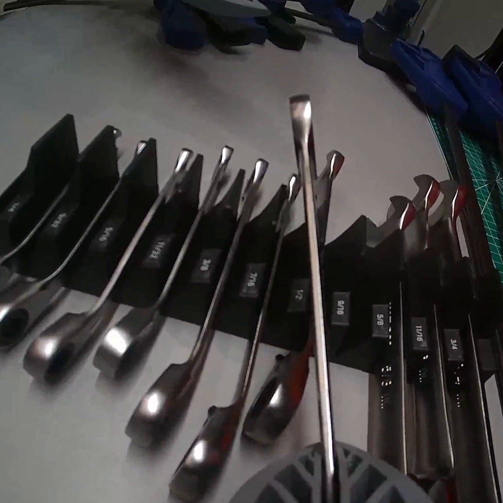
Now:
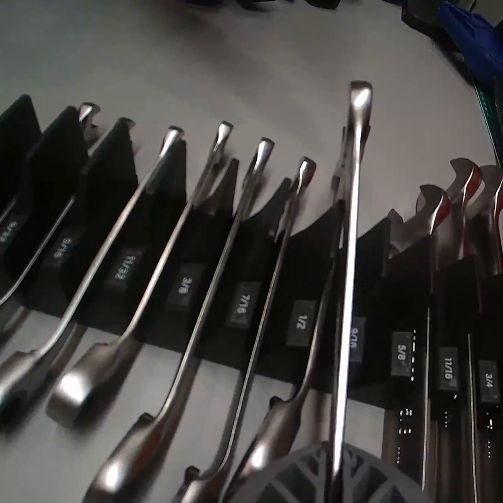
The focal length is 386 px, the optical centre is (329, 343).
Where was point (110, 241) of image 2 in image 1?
[141, 232]
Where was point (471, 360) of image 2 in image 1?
[437, 327]
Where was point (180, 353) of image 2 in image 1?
[200, 319]
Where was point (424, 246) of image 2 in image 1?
[394, 238]
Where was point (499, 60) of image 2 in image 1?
[447, 89]
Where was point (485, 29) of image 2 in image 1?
[433, 61]
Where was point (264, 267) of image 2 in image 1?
[268, 252]
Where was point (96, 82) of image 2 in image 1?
[105, 112]
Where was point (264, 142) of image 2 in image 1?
[260, 162]
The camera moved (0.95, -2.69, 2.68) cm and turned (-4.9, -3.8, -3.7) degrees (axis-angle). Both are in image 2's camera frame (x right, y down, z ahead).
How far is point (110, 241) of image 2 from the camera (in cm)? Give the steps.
In image 1: (141, 232)
Lens distortion: too large to triangulate
Estimated depth: about 11.4 cm
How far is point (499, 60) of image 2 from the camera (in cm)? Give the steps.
In image 1: (447, 89)
Lens distortion: too large to triangulate
Estimated depth: about 31.2 cm
